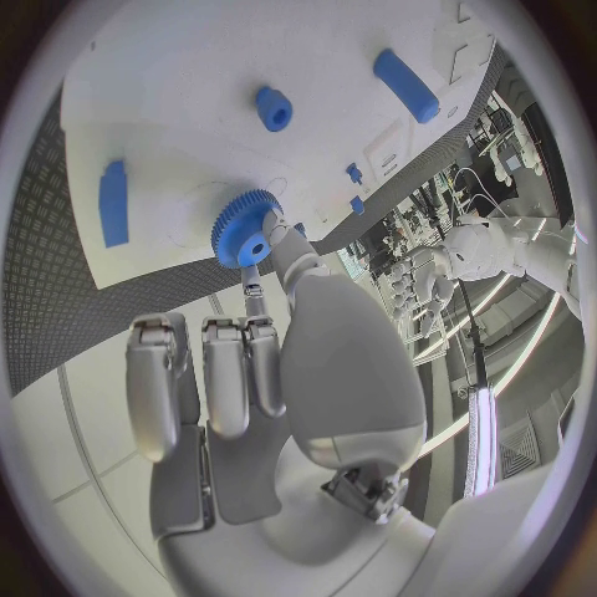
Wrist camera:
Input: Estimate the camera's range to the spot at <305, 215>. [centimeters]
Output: 23 centimeters
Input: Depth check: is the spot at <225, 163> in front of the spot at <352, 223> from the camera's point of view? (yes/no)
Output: yes
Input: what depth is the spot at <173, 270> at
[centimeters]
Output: 15 centimeters
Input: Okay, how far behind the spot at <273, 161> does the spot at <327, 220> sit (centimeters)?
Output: 19 centimeters
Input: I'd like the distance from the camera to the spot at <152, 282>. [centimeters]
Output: 14 centimeters
